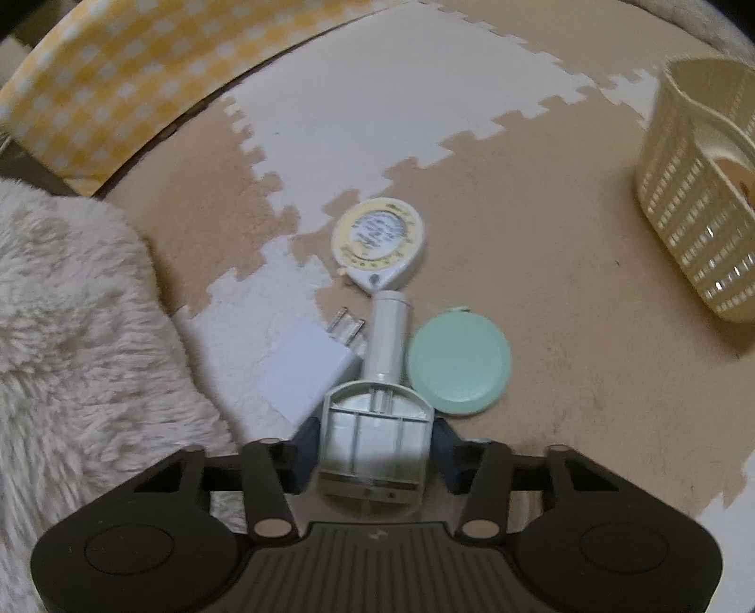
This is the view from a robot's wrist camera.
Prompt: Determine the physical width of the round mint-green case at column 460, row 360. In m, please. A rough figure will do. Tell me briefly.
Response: I'd put it at 0.05 metres.

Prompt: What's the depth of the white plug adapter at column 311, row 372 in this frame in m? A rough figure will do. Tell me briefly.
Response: I'd say 0.17 metres.

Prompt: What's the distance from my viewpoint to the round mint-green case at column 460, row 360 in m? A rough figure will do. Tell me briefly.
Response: It's about 0.16 metres away.

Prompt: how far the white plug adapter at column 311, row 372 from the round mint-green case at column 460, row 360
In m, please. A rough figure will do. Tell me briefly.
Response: Roughly 0.07 metres in a straight line.

